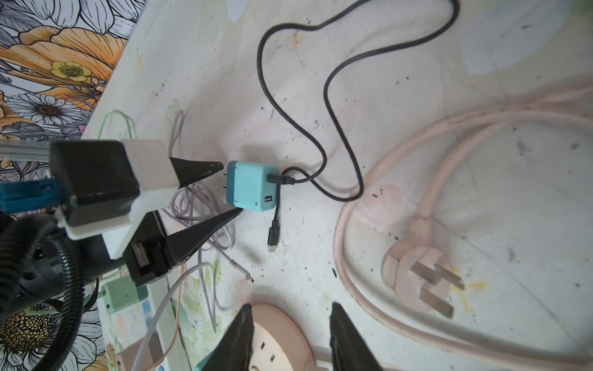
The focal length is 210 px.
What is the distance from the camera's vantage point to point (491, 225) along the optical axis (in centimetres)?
11.8

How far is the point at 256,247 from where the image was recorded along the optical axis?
0.224 meters

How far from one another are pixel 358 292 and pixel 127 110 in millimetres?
472

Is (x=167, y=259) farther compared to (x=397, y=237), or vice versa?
(x=167, y=259)

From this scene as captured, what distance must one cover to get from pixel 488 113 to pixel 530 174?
3.7cm

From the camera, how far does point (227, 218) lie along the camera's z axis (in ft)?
0.675

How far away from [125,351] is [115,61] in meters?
0.513

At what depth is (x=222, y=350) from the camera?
6.8 cm

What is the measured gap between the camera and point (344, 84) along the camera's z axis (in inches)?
6.25

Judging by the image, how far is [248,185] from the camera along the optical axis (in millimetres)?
188

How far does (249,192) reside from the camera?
0.188 metres

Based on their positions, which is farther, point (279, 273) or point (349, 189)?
point (279, 273)

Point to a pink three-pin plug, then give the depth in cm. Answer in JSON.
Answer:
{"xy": [416, 279], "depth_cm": 11.9}

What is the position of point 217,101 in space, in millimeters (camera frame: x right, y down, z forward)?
(-85, -103, 241)

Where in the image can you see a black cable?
[326, 96]

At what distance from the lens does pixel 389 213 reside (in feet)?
0.485

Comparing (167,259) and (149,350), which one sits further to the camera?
(149,350)

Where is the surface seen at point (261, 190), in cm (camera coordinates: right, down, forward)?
(-2.6, -0.4, 18.1)

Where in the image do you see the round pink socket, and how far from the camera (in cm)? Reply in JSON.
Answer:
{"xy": [282, 334], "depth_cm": 18.7}

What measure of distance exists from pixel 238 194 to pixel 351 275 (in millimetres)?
118
